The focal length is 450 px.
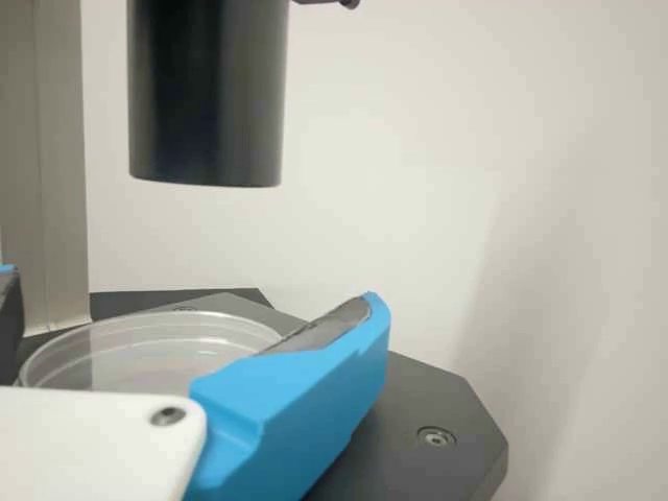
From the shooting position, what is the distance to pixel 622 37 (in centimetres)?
26.5

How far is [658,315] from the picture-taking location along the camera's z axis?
0.244 m

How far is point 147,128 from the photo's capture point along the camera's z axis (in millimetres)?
128

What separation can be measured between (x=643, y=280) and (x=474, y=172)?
0.453ft

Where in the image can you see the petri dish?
(135, 346)

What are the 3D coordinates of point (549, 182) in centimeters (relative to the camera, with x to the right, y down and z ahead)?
(14.4, -4.6, 30.1)

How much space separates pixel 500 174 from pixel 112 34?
637 millimetres

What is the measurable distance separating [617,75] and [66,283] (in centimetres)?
33.2

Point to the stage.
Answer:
(438, 416)

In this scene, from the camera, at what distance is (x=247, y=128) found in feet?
0.426

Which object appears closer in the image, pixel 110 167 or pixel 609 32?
pixel 609 32

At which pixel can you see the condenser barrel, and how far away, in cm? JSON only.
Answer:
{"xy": [205, 94], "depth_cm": 12.4}

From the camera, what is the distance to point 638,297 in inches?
9.89

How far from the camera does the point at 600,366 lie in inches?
10.47

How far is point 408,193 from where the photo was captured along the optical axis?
0.395 m

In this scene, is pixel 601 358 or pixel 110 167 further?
pixel 110 167

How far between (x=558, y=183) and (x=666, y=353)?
0.115 meters

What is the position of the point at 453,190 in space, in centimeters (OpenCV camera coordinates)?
(9.8, -4.9, 36.2)

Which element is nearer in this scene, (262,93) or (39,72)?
(262,93)

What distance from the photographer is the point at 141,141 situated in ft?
0.428
